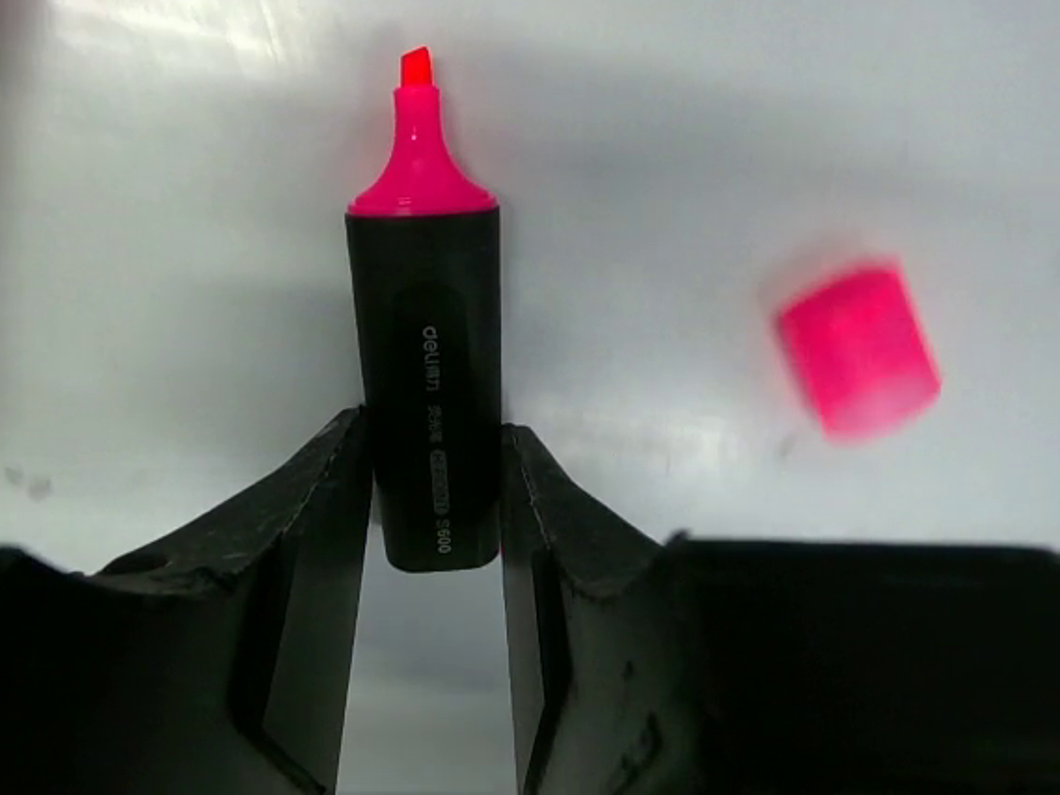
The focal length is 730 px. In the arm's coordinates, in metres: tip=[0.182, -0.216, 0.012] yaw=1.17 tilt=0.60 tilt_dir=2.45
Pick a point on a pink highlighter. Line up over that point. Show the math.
Pink highlighter: pixel (423, 228)
Where the gripper would land: (434, 436)
Offset right in the picture ≈ -0.003 m
Offset up in the picture ≈ 0.043 m
Picture right, in the arm's axes = (cos(yaw), sin(yaw)) = (cos(1.17), sin(1.17)) = (0.390, 0.921)
Picture up, in the arm's axes = (-sin(yaw), cos(yaw)) = (-0.921, 0.390)
Move = offset right × picture right + offset up × picture up = -0.003 × (0.390, 0.921) + 0.043 × (-0.921, 0.390) = (-0.041, 0.014) m
Target = tip + move = (0.182, -0.216) + (-0.041, 0.014) = (0.141, -0.202) m
Length of the move = √((-0.041)² + 0.014²) = 0.043 m
Lined up before moving (within 0.02 m)? 0.043 ≥ 0.02, so no
